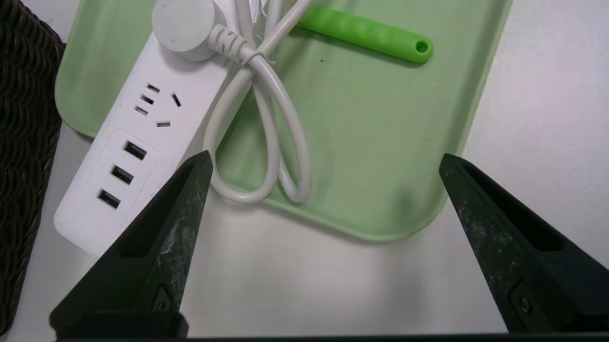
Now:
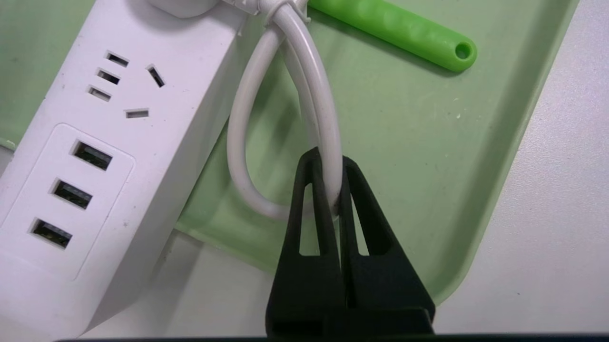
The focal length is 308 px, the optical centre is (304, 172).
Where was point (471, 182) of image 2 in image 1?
[439, 146]
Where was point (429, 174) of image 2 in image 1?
[405, 143]
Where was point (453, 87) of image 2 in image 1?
[419, 74]
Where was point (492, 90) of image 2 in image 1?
[449, 72]
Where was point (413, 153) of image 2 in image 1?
[392, 128]
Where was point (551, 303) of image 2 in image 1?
hidden
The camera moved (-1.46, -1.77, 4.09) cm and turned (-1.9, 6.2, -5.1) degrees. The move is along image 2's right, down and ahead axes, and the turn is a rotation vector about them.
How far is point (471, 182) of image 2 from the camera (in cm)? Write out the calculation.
In image 1: (439, 146)
Lens distortion: small
Corrected for the turn = (439, 146) rotated by (1.9, -6.2, 5.1) degrees = (403, 147)
Parallax in x = 403 - 471 = -68 px
Pixels from centre = 403 - 304 = 99 px
Depth = (focal length × move right - pixels from centre × move ahead) / parallax = (308 × (-1.46) - 99 × 4.09) / (-68) = (-449.68 - 404.91) / (-68) = -854.59 / (-68) = 12.6 cm
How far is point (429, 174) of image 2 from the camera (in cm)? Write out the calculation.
In image 1: (405, 143)
Lens distortion: small
Corrected for the turn = (405, 143) rotated by (1.9, -6.2, 5.1) degrees = (372, 141)
Parallax in x = 372 - 429 = -57 px
Pixels from centre = 372 - 304 = 68 px
Depth = (focal length × move right - pixels from centre × move ahead) / parallax = (308 × (-1.46) - 68 × 4.09) / (-57) = (-449.68 - 278.12) / (-57) = -727.8 / (-57) = 12.8 cm
